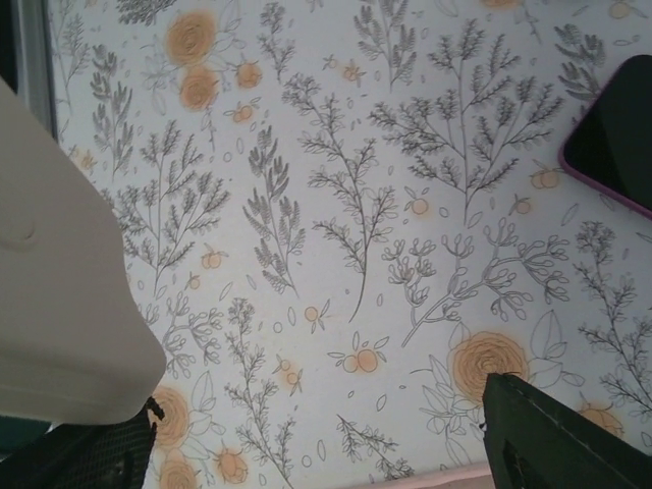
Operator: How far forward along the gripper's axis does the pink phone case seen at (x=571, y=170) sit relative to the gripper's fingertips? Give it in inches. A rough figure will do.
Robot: 6 inches.
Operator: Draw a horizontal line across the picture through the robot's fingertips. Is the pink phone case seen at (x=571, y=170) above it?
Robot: Yes.
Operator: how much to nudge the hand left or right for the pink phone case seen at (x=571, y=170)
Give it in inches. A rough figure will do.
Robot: 5 inches right.
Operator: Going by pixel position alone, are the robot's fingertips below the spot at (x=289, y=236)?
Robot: Yes.
